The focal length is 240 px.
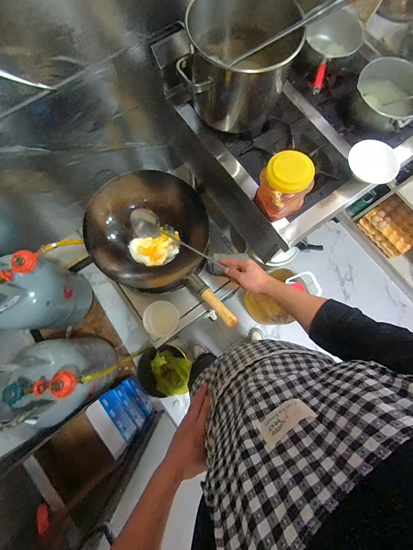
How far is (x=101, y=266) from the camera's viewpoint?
2.399 feet

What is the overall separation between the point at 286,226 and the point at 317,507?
68.9 cm

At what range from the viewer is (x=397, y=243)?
138.0 cm

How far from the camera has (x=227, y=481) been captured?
257 mm

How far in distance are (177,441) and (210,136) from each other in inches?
33.22

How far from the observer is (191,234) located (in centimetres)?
82.8

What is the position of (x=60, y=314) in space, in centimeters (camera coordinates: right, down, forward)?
(-73.3, 19.8, 119.2)

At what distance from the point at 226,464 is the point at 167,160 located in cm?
119.4

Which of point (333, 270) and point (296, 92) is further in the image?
point (333, 270)

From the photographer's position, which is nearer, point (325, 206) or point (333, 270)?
point (325, 206)

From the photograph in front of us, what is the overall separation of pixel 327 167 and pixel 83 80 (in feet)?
2.590

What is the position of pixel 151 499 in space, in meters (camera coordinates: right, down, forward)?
(-0.091, 0.367, 0.387)

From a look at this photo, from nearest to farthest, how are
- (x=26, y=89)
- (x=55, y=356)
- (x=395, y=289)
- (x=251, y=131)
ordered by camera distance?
(x=26, y=89)
(x=251, y=131)
(x=55, y=356)
(x=395, y=289)

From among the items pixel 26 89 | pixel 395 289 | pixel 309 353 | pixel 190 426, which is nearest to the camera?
pixel 309 353

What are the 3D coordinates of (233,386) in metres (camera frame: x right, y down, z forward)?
(0.048, 0.199, 0.422)

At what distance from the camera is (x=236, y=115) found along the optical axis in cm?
72.5

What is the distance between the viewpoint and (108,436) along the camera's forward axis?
2.776 feet

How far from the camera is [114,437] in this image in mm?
865

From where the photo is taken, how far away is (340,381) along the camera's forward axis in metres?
0.280

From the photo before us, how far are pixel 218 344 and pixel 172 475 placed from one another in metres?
1.042

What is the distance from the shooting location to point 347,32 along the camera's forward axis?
0.756m

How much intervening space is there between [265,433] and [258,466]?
1.43 inches

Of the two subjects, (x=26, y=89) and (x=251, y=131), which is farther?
(x=251, y=131)
